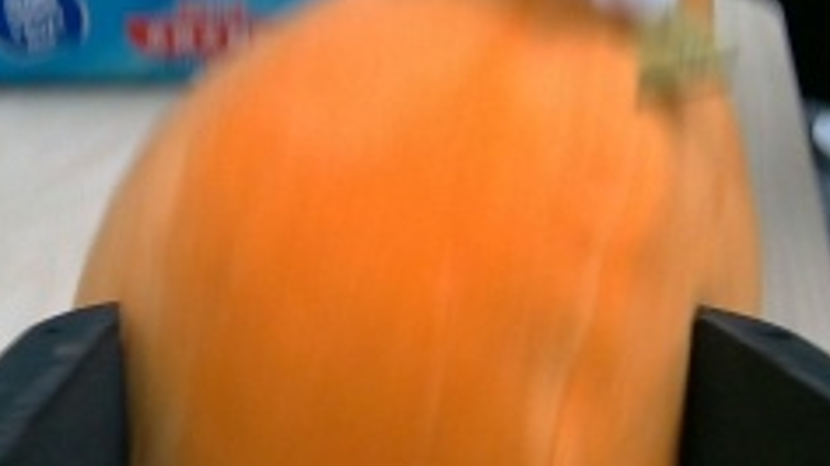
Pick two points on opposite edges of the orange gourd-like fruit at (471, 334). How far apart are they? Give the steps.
Physical span ≈ 6.7 cm
Endpoints: (127, 334), (688, 334)
Span in the image = 688 - 127 = 561 px
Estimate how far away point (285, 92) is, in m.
0.089
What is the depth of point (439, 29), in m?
0.091
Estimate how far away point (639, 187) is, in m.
0.085
